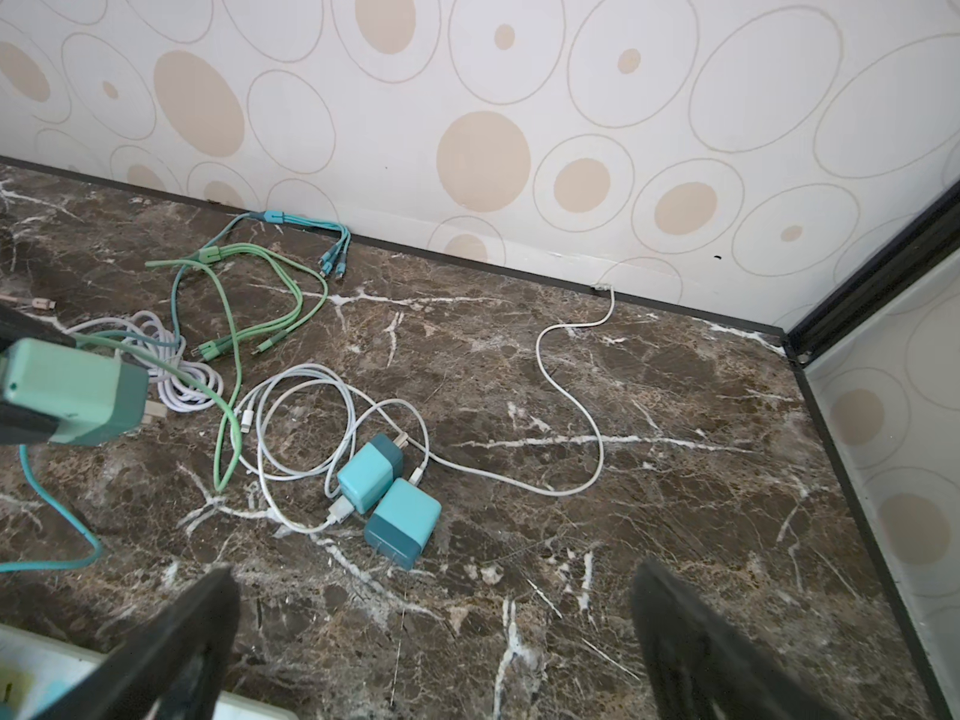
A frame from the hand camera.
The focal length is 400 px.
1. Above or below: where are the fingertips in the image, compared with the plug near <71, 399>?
Below.
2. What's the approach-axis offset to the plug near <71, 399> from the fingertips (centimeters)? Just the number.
6.9
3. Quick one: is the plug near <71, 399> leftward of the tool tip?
Yes.
